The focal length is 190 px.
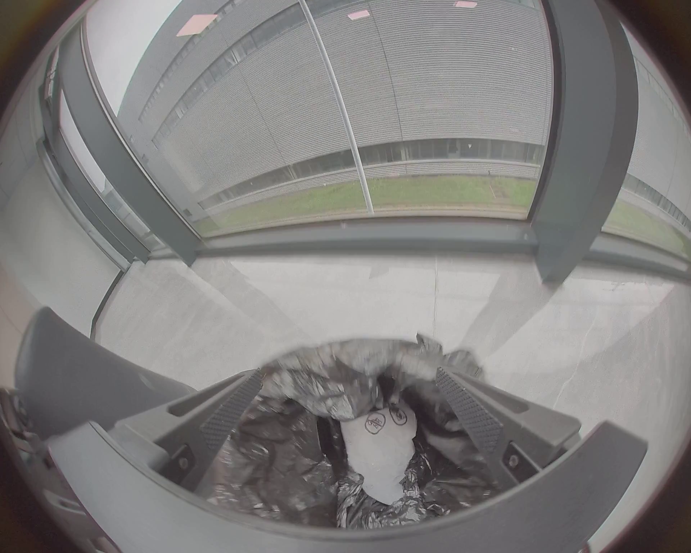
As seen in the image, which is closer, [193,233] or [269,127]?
[269,127]

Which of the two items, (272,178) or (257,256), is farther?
(257,256)

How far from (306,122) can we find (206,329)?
67.2 centimetres

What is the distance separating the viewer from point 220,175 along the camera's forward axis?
1.701 feet

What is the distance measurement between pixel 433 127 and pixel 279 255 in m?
0.574

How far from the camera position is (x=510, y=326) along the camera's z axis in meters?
0.286

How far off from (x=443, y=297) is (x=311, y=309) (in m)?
0.304

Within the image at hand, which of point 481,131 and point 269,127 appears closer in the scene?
point 481,131

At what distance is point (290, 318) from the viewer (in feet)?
1.479

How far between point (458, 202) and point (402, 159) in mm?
175

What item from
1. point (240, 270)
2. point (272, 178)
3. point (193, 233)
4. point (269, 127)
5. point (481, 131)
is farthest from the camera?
point (193, 233)

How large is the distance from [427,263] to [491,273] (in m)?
0.154

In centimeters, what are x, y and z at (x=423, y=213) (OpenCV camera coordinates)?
(20.6, -16.8, 45.8)

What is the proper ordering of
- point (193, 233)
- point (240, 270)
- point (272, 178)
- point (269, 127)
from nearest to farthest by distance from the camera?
point (269, 127), point (272, 178), point (240, 270), point (193, 233)

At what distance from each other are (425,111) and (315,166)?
0.291 metres

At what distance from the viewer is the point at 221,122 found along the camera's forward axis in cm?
35.9

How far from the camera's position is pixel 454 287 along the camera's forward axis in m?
0.373

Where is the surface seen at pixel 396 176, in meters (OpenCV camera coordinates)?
(0.122, -0.241, 0.404)

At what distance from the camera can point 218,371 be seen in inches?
16.24

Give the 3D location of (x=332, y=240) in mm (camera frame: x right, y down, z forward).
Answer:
(-37, -104, 517)

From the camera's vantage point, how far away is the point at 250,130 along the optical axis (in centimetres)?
37.6

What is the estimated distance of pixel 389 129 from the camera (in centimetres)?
32.3

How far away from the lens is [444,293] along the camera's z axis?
372 mm
